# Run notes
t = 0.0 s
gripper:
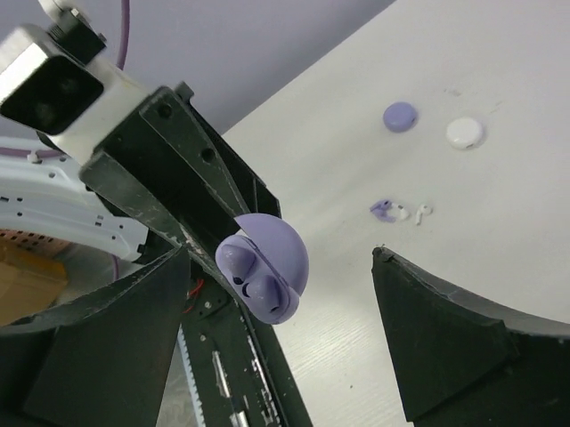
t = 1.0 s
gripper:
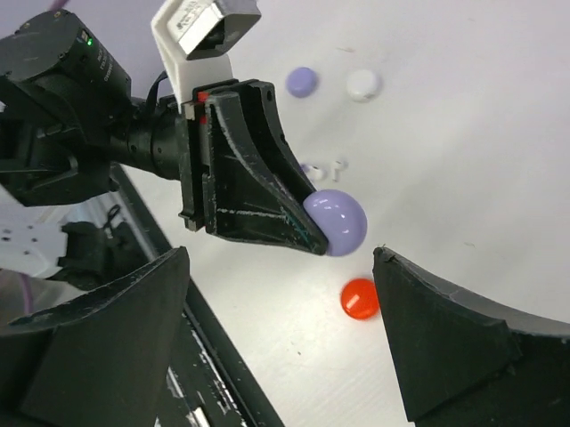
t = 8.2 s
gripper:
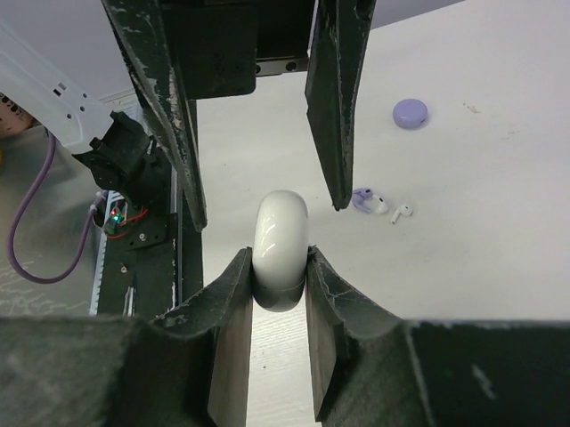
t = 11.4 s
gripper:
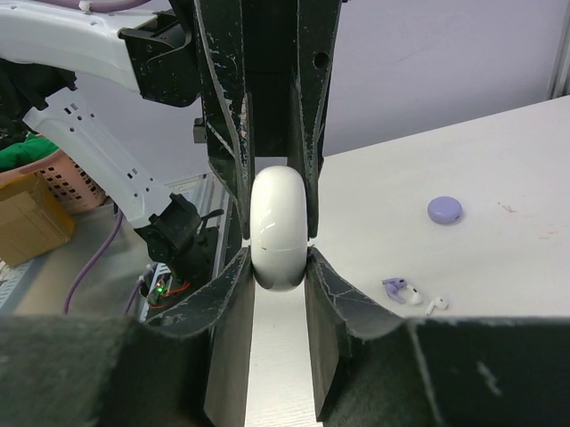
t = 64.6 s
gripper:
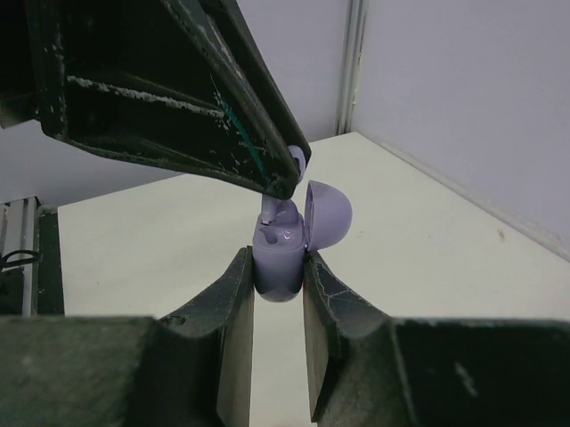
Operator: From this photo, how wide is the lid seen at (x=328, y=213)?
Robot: 0.018m
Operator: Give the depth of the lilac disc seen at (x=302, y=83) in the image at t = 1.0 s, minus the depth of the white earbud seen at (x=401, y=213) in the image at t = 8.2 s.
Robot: 0.100m
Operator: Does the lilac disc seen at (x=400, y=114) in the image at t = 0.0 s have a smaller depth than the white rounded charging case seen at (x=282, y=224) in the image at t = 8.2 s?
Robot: no
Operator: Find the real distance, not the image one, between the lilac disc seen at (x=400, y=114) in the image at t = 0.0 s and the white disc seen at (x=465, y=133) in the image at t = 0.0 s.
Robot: 0.102m
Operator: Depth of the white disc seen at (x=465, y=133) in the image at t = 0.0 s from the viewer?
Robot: 0.492m
